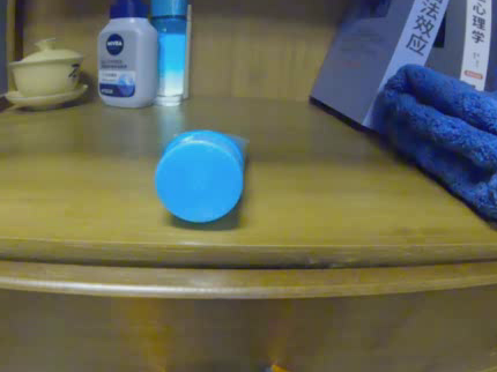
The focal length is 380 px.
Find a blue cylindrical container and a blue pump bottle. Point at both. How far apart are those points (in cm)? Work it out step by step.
Blue cylindrical container: pixel (201, 173), depth ≈ 12.4 cm
Blue pump bottle: pixel (170, 38), depth ≈ 32.6 cm
Gap in the image plane ≈ 20.3 cm
Depth gap = 32.6 − 12.4 = 20.2 cm
Distance = √(gap in the image plane² + depth gap²) = √(20.3² + 20.2²) = 28.6 cm
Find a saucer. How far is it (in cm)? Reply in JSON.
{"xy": [46, 99], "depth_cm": 32.0}
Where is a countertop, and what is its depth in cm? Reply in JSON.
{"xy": [28, 194], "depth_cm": 15.3}
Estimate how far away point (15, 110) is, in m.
0.346
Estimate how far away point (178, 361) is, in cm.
13.4
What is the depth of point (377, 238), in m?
0.133
